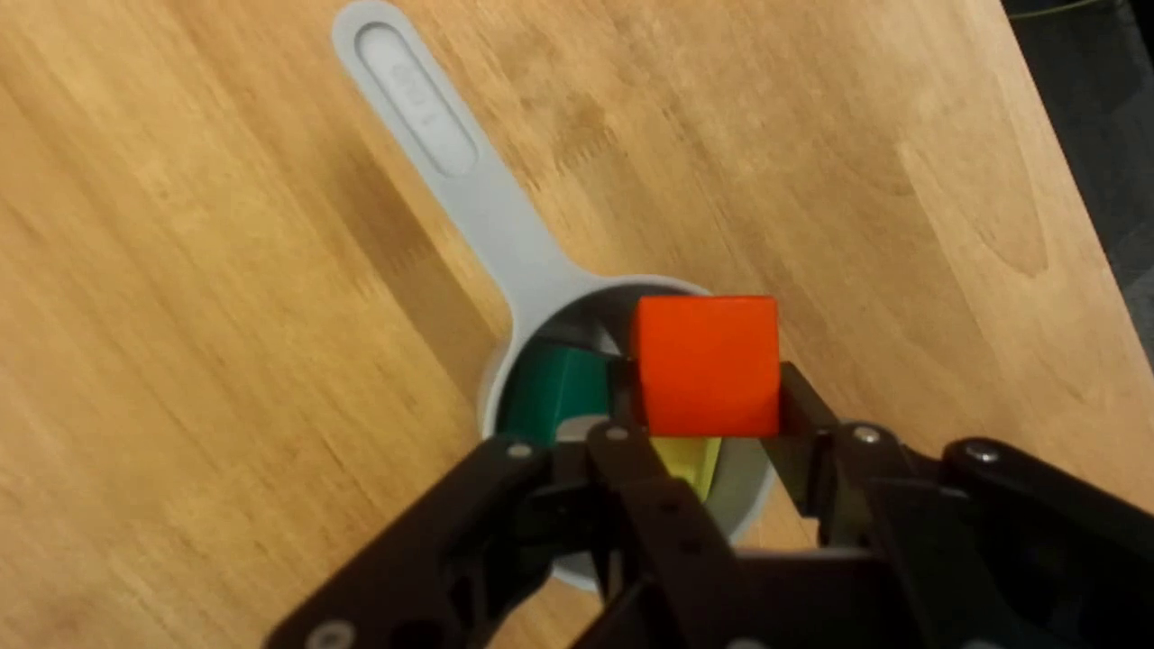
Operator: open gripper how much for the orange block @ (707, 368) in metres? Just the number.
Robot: 0.032
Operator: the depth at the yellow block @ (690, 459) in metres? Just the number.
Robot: 0.178
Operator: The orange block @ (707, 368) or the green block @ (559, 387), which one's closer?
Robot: orange block
